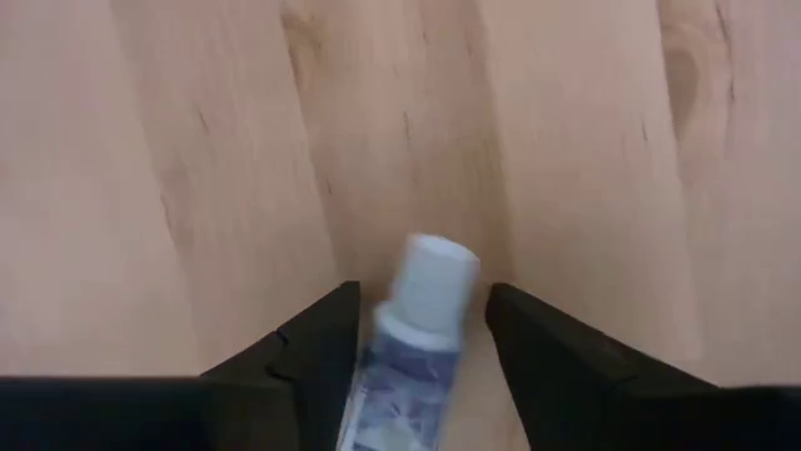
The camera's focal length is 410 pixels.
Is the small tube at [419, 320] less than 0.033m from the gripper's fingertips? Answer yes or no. Yes
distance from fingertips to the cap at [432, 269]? 2.1cm
